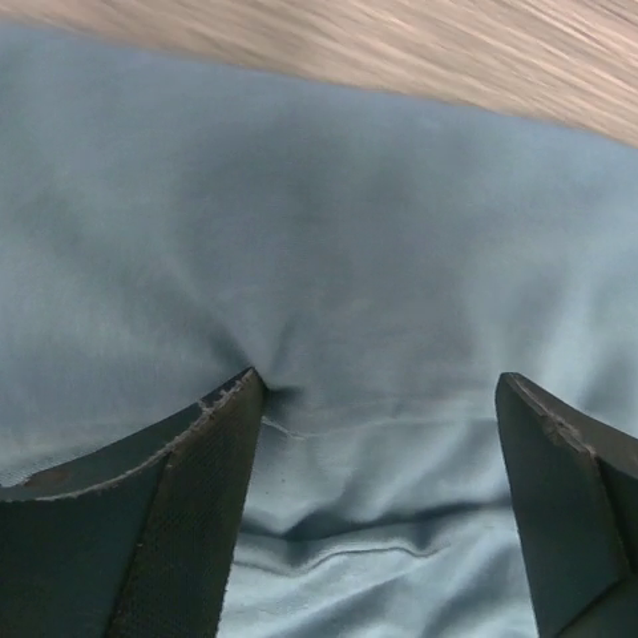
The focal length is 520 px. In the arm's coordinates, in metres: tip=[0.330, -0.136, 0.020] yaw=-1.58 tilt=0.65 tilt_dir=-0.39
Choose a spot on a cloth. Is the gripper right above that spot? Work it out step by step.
Cloth: at (185, 225)
Going straight down, the gripper lands at: (374, 374)
Gap right in the picture ≈ -0.048 m
Gap up in the picture ≈ 0.047 m
Picture right, in the arm's axes = (cos(yaw), sin(yaw)) = (cos(-1.58), sin(-1.58)) = (-0.009, -1.000)
Picture up, in the arm's axes = (-sin(yaw), cos(yaw)) = (1.000, -0.009)
Move = gap right × picture right + gap up × picture up = -0.048 × (-0.009, -1.000) + 0.047 × (1.000, -0.009) = (0.047, 0.048) m
Target = tip + move = (0.330, -0.136) + (0.047, 0.048) = (0.377, -0.088) m
Distance to move = √(0.047² + 0.048²) = 0.067 m
Lined up (within 0.02 m)? 0.067 ≥ 0.02, so no
